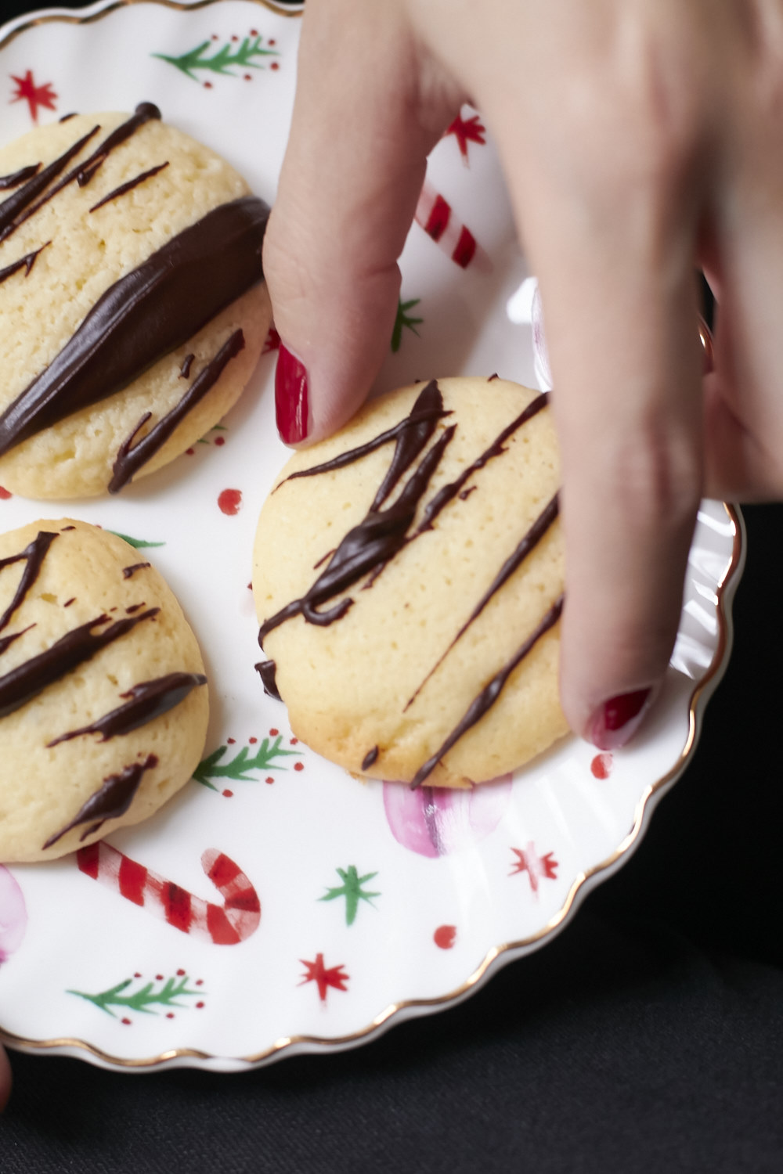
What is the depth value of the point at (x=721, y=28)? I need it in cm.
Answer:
13.9 cm.
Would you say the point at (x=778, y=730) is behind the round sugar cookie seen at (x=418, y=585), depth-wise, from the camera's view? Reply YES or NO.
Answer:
YES.
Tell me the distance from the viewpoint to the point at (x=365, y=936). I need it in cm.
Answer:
19.7 cm.
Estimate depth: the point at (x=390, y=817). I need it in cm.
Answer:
20.2 cm.
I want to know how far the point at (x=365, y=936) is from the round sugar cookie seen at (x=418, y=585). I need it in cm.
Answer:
5.8 cm.
